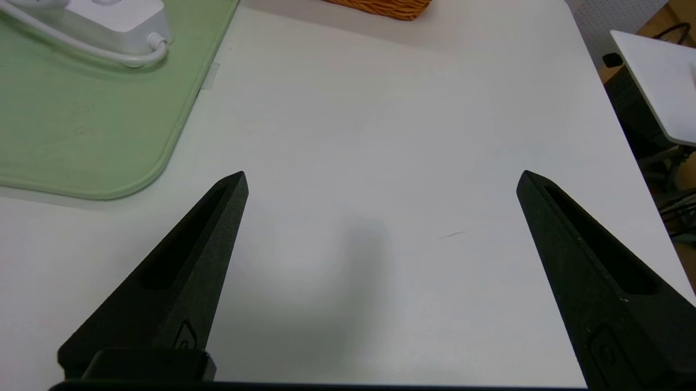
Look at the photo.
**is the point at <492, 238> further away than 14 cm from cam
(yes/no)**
Yes.

